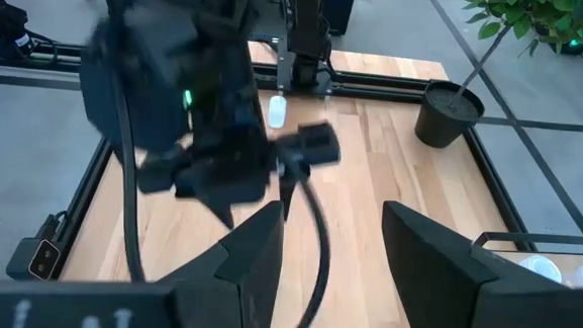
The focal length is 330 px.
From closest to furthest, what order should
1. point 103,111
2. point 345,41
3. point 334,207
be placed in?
point 103,111, point 334,207, point 345,41

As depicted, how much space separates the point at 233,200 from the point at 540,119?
9.242ft

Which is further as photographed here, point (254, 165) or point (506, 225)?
point (506, 225)

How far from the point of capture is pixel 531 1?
0.419 m

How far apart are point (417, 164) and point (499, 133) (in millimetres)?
1913

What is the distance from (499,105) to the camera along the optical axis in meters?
2.386

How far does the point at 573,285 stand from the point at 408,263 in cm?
38.0

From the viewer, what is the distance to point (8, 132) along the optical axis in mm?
1644

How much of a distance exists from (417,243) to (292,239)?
45.3cm

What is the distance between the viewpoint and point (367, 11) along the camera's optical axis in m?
3.053

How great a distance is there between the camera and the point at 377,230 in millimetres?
550

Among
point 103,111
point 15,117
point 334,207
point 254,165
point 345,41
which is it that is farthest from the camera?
point 345,41

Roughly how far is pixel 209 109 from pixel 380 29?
2.965 metres

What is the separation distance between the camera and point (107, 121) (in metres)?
0.191

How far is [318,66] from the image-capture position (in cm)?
72.8

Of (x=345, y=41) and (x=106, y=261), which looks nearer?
(x=106, y=261)

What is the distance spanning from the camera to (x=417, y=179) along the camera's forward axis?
63.2 cm

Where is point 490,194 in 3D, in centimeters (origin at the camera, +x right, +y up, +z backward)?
(39.2, -6.1, -62.9)

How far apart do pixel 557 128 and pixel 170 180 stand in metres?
2.864

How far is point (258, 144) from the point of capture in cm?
24.2

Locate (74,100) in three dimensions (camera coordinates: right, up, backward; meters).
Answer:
(-1.218, 0.354, -1.836)

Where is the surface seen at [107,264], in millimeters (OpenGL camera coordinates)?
(-259, -142, -462)

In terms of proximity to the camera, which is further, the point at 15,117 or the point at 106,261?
the point at 15,117
